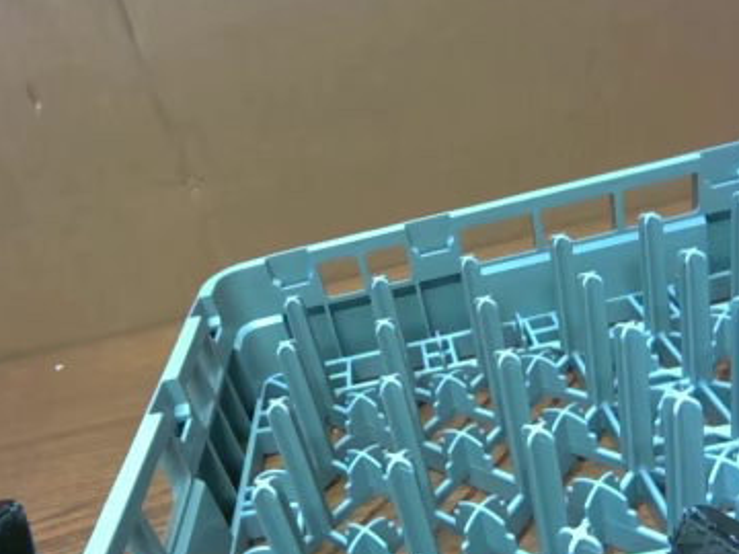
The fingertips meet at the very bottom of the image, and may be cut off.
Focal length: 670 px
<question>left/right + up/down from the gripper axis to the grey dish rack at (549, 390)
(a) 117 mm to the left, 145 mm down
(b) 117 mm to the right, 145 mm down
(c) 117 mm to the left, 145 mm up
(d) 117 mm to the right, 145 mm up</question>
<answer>b</answer>
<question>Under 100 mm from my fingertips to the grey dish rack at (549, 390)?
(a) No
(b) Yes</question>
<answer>a</answer>
